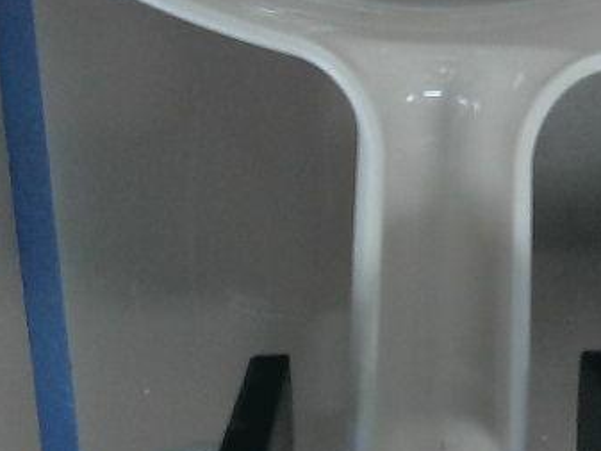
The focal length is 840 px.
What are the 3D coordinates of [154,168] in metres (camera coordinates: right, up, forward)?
(-0.037, 0.015, 0.219)

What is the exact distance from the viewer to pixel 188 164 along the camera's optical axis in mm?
218

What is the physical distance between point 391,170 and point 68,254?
0.355ft

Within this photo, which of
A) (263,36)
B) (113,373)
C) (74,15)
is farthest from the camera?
(113,373)

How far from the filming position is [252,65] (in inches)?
8.33

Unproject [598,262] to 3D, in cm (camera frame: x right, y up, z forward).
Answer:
(8.1, -1.0, 22.1)

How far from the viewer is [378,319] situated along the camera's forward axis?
0.150 m

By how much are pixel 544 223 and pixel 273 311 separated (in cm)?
7.6

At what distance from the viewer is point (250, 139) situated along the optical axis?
0.708 ft

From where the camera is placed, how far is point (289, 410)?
167mm

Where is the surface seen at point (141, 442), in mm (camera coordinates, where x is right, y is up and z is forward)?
(-43, -59, 236)

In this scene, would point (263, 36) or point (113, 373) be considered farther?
point (113, 373)

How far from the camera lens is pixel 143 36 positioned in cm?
21.1

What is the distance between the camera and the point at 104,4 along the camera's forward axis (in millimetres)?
210

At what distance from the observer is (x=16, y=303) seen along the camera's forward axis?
8.99 inches

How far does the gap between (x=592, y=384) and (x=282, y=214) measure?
98mm

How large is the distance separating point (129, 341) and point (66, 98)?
6.6 centimetres

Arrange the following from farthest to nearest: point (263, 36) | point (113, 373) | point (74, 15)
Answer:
point (113, 373) > point (74, 15) > point (263, 36)

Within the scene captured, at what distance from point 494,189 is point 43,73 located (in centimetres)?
12.3

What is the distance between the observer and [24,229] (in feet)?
0.734

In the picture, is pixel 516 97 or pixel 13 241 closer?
pixel 516 97
